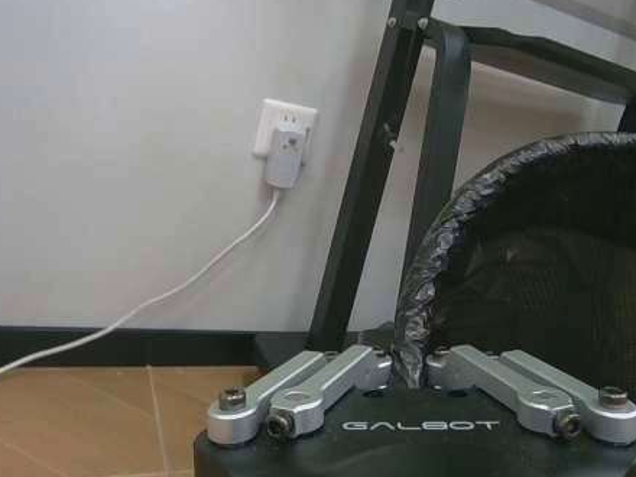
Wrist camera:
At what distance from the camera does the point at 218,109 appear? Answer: 809 millimetres
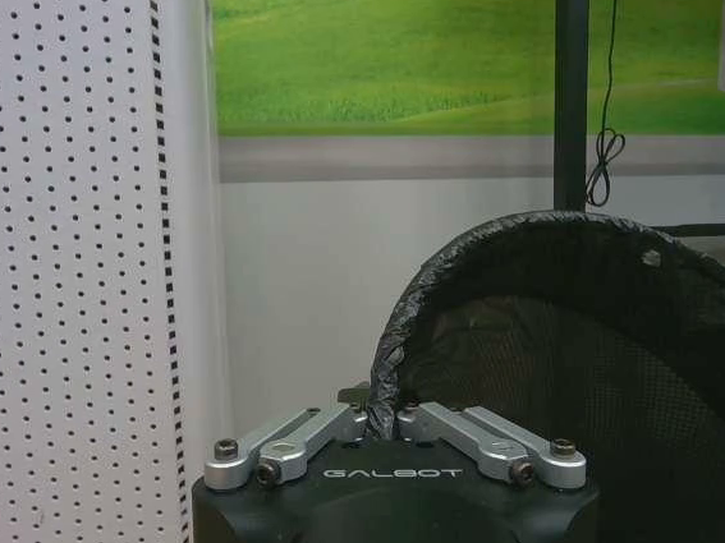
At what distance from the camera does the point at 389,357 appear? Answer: 197 millimetres
